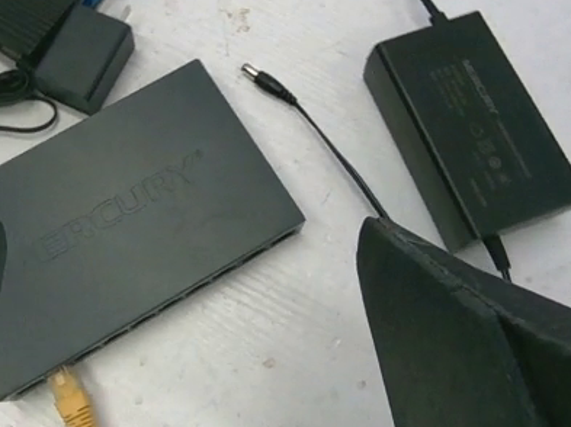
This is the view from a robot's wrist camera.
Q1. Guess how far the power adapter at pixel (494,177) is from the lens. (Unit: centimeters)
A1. About 28.1cm from the camera.

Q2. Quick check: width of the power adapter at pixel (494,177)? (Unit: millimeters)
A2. I'd say 63mm.

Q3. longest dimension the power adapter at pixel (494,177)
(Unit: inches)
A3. That's around 4.0in.

